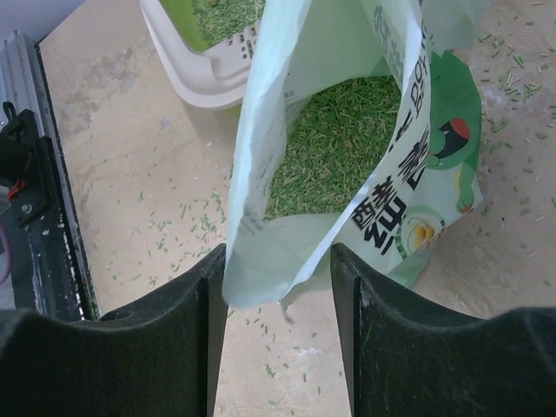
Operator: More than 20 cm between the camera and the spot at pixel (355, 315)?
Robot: No
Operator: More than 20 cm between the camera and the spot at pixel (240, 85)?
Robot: Yes
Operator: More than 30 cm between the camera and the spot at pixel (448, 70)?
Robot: No
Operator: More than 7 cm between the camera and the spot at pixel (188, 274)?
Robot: Yes
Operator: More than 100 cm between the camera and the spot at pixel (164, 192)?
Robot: No
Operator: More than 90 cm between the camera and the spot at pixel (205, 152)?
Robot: No
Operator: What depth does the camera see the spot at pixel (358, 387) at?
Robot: 9.4 cm
